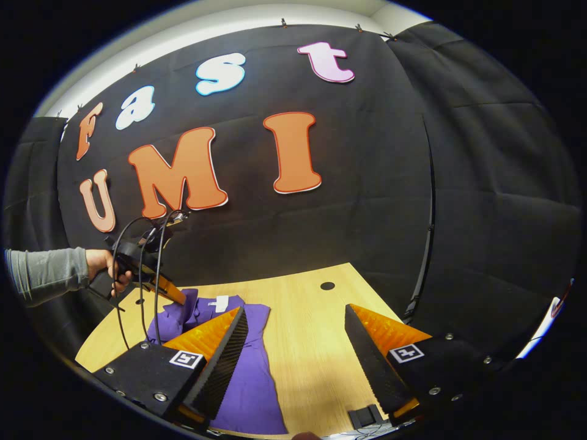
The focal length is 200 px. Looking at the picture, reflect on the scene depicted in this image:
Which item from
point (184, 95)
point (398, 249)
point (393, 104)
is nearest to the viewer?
point (184, 95)

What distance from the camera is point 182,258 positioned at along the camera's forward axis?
0.695m

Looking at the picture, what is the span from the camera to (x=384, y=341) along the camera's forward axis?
0.081m

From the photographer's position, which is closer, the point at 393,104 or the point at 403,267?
the point at 393,104

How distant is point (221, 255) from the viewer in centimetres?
71.8

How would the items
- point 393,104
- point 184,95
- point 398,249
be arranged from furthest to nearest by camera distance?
point 398,249 → point 393,104 → point 184,95

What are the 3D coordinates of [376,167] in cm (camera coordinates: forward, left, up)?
(65.2, -30.3, 21.8)

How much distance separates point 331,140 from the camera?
23.78 inches

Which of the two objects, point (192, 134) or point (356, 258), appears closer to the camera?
point (192, 134)

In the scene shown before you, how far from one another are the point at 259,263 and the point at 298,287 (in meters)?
0.191

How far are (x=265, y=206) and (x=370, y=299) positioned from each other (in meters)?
0.497

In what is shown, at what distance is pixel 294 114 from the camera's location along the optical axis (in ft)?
1.822

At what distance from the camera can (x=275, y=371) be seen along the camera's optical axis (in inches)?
12.14

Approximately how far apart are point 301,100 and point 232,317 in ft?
2.228

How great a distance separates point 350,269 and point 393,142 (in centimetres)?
59.9

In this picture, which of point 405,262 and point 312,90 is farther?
point 405,262

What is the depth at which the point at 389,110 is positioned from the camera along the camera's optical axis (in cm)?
56.1

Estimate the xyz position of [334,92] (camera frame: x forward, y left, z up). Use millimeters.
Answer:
(537, -144, 504)

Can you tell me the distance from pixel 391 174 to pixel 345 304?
54.5 centimetres

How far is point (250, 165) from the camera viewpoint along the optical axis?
60.2cm

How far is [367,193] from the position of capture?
690 mm

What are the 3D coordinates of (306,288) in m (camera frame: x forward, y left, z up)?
(0.679, -0.050, -0.285)

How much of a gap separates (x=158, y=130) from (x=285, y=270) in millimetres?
807
